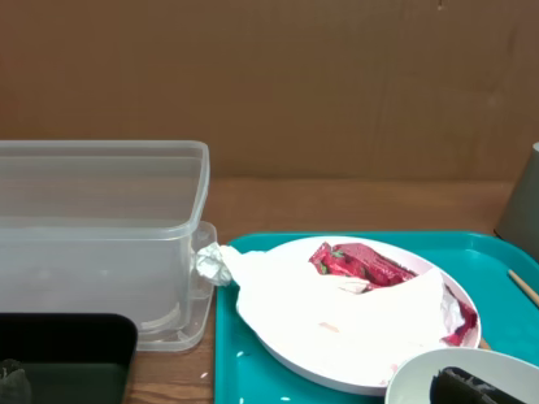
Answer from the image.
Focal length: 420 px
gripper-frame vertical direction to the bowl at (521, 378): down
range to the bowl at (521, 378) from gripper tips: 23 cm
